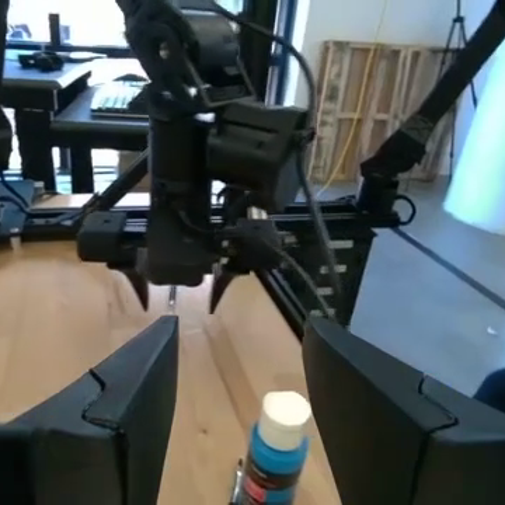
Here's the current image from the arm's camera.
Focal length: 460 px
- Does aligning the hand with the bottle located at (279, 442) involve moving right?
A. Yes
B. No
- A. Yes
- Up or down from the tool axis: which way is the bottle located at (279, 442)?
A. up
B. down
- B. down
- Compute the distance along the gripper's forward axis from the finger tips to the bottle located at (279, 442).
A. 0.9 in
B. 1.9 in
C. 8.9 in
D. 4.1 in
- D. 4.1 in
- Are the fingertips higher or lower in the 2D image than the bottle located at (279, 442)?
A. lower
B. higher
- B. higher
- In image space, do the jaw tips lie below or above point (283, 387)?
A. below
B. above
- B. above
